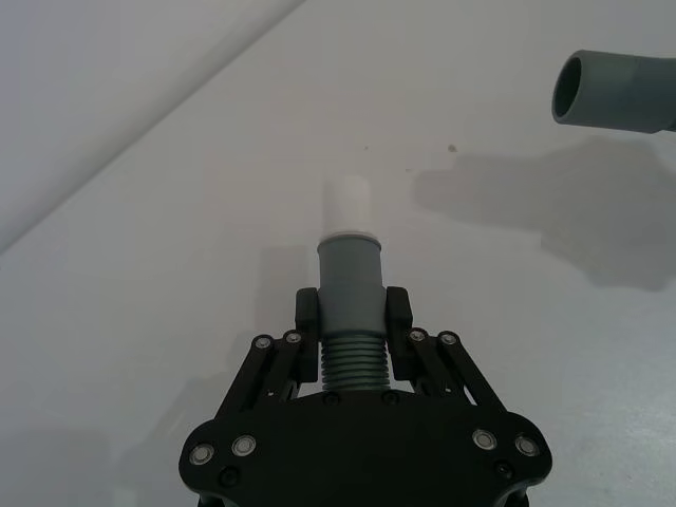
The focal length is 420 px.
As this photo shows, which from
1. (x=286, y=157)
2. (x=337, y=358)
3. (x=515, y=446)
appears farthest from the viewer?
(x=286, y=157)

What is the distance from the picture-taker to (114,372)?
15.3cm

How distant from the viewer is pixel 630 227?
0.200 m

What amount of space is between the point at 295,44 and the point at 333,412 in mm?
211

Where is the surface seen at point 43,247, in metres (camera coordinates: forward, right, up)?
(0.172, -0.122, 0.003)

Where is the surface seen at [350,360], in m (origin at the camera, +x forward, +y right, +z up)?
(0.144, 0.005, -0.036)

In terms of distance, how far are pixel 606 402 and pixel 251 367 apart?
0.138 meters

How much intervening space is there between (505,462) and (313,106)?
0.185 m

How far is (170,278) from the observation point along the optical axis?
0.171 metres

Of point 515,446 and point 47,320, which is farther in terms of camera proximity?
point 47,320

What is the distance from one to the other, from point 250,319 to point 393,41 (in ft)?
0.612

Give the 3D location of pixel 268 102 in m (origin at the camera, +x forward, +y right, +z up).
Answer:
(0.217, -0.036, 0.080)

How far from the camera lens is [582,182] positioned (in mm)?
211

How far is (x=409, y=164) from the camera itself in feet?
0.676

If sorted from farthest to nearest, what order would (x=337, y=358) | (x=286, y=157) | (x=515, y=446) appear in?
1. (x=286, y=157)
2. (x=337, y=358)
3. (x=515, y=446)

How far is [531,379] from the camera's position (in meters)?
0.163

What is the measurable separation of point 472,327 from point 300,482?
0.352 feet

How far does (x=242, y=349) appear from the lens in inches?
6.36

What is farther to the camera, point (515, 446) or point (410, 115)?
point (410, 115)

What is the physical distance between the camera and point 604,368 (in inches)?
6.60

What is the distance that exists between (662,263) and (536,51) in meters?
0.147

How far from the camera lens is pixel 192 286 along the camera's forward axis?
0.170 metres
